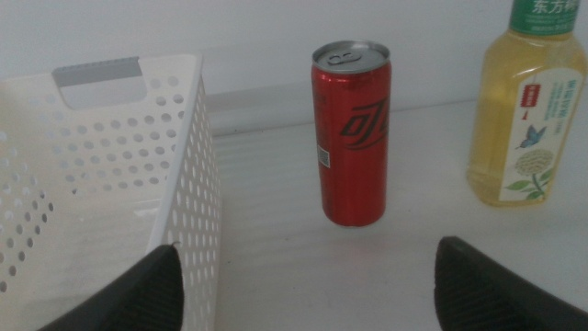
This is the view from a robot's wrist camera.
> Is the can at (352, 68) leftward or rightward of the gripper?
right
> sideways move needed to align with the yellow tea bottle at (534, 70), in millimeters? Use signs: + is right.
+157
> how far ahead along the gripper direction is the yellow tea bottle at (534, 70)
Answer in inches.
7.2
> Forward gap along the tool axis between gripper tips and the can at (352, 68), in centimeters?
17.1
